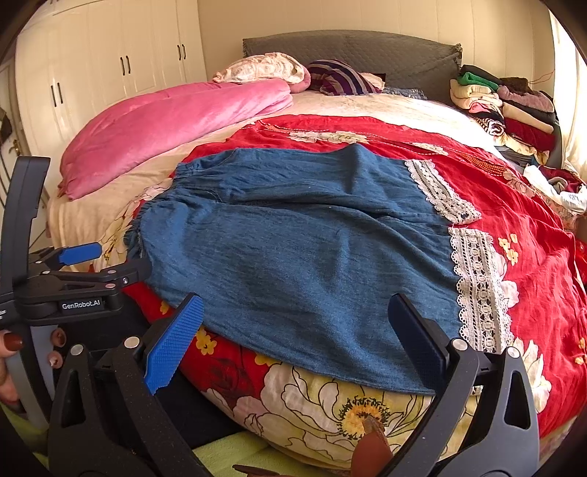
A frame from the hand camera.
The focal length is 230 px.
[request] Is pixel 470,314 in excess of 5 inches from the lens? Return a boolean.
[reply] True
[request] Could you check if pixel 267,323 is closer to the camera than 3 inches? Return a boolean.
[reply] False
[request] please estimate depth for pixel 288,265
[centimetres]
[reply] 23.1 centimetres.
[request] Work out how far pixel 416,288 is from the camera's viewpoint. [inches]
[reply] 7.6 inches.
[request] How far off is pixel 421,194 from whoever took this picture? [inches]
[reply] 12.8 inches.
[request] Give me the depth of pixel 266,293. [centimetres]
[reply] 21.2 centimetres.
